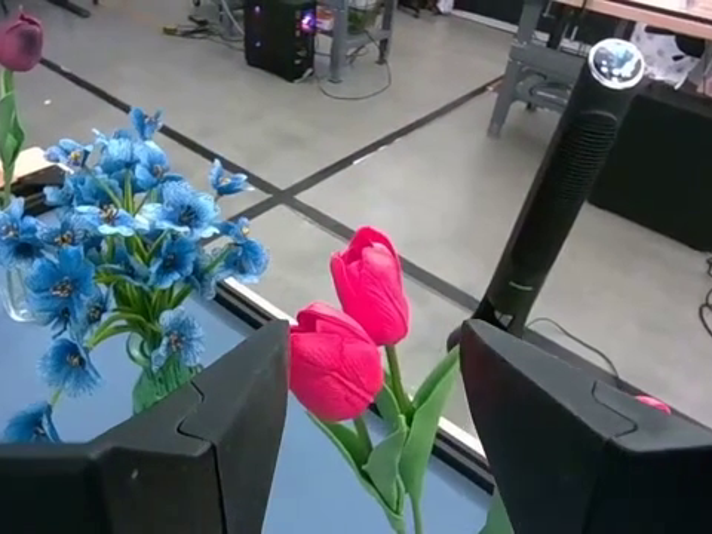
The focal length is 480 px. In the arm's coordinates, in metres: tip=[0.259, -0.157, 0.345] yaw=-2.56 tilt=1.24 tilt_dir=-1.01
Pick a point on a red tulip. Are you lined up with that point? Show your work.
Red tulip: pixel (335, 380)
Where the gripper would land if lowered straight down: below the picture
Gap right in the picture ≈ -0.010 m
Gap up in the picture ≈ 0.022 m
Picture right, in the arm's axes = (cos(yaw), sin(yaw)) = (cos(-2.56), sin(-2.56)) = (-0.836, -0.549)
Picture up, in the arm's axes = (-sin(yaw), cos(yaw)) = (0.549, -0.836)
Move = gap right * picture right + gap up * picture up = -0.010 * (-0.836, -0.549) + 0.022 * (0.549, -0.836) = (0.020, -0.013) m
Target = tip + move = (0.259, -0.157) + (0.020, -0.013) = (0.279, -0.170) m
Distance to move = sqrt(0.020^2 + (-0.013)^2) = 0.024 m
Lined up (within 0.02 m)? 0.024 >= 0.02, so no
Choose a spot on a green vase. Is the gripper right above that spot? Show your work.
Green vase: pixel (157, 383)
Where the gripper would land if lowered straight down: below the picture
Gap right in the picture ≈ -0.144 m
Gap up in the picture ≈ 0.164 m
Picture right, in the arm's axes = (cos(yaw), sin(yaw)) = (cos(-2.56), sin(-2.56)) = (-0.836, -0.549)
Picture up, in the arm's axes = (-sin(yaw), cos(yaw)) = (0.549, -0.836)
Move = gap right * picture right + gap up * picture up = -0.144 * (-0.836, -0.549) + 0.164 * (0.549, -0.836) = (0.210, -0.058) m
Target = tip + move = (0.259, -0.157) + (0.210, -0.058) = (0.469, -0.215) m
Distance to move = sqrt(0.210^2 + (-0.058)^2) = 0.218 m
Lined up (within 0.02 m)? 0.218 >= 0.02, so no
